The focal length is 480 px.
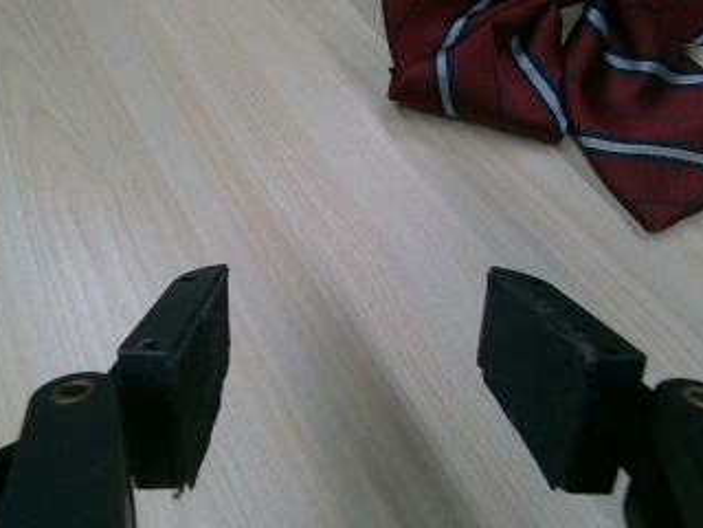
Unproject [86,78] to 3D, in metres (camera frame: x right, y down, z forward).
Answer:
(-0.121, -0.085, 0.206)

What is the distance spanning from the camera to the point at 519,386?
0.292 ft

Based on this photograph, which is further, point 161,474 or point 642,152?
point 642,152

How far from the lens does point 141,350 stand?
6.7 cm

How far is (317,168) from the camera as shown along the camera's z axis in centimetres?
18.5

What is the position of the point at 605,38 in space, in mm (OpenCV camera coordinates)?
(91, -82, 181)

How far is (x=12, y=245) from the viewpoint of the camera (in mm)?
178

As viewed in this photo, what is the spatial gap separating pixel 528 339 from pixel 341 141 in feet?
0.411

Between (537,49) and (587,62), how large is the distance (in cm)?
1.9

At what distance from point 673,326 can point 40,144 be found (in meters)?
0.250

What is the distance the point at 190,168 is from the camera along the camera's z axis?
0.187m

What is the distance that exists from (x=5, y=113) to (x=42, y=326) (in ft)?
0.351

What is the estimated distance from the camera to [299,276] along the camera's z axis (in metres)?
0.170

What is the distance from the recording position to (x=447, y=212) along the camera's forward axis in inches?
7.02

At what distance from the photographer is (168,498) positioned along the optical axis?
0.145 metres

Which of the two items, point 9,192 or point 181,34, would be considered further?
point 181,34

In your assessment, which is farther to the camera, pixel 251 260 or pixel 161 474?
pixel 251 260

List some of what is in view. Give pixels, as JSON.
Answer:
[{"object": "red striped bow tie", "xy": [589, 75]}]
